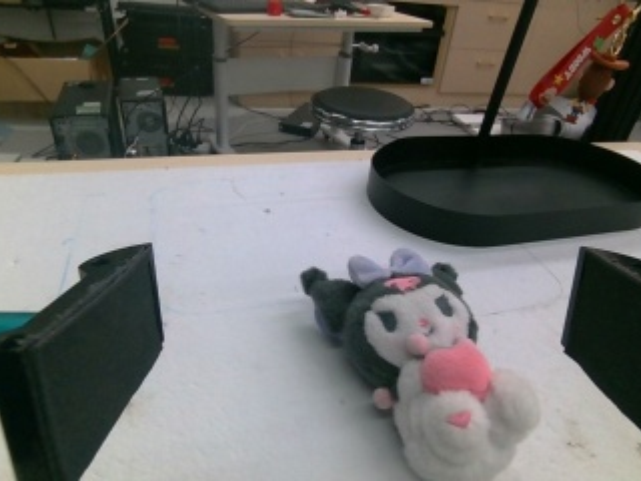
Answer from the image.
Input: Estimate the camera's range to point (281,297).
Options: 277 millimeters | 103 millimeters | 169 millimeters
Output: 277 millimeters
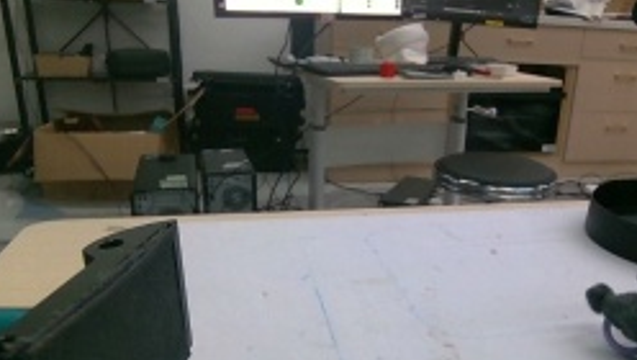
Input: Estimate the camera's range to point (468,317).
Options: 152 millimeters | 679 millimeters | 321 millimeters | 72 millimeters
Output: 321 millimeters
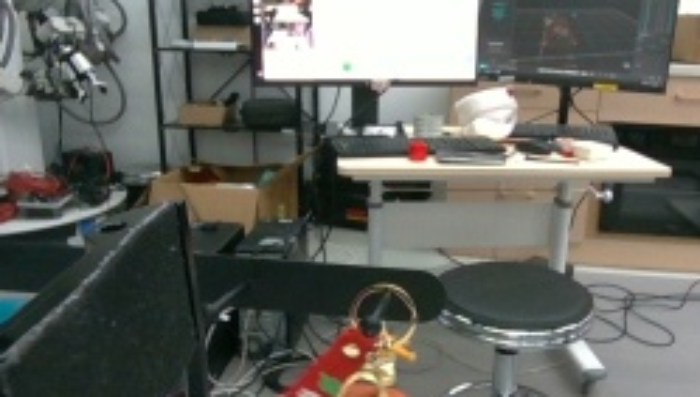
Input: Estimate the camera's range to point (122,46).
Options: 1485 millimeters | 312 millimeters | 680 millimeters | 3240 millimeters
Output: 3240 millimeters
